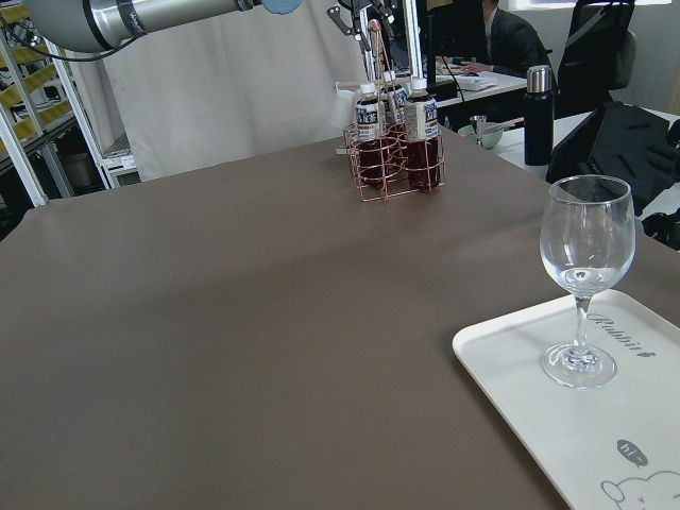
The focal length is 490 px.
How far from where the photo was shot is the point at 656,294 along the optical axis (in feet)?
1.934

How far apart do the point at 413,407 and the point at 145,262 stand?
650mm

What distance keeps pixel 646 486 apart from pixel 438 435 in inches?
6.69

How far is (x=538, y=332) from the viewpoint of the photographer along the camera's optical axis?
568mm

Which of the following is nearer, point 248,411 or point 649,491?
point 649,491

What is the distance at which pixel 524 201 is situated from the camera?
88.3 centimetres

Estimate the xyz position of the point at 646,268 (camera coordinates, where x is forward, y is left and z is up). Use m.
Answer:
(0.638, -0.397, -0.019)

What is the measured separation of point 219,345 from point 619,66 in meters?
2.865

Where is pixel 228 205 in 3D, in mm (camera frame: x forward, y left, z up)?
(1154, 264, 112)

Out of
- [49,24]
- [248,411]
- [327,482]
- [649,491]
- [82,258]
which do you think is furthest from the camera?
[82,258]

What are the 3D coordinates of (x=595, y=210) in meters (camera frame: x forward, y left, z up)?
(0.399, -0.207, 0.035)

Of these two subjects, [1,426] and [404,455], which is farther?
[1,426]

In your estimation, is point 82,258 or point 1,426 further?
point 82,258

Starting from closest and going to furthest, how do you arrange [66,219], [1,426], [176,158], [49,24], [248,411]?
1. [248,411]
2. [1,426]
3. [49,24]
4. [66,219]
5. [176,158]

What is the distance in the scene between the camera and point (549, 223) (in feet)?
1.414

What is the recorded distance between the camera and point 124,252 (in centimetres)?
101.1

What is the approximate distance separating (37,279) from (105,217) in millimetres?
307

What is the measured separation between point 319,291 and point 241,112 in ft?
4.863

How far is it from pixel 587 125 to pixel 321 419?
0.877 metres

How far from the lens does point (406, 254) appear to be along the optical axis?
0.791 metres

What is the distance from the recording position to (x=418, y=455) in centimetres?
45.1

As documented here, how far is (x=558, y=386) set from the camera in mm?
492

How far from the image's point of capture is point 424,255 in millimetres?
777
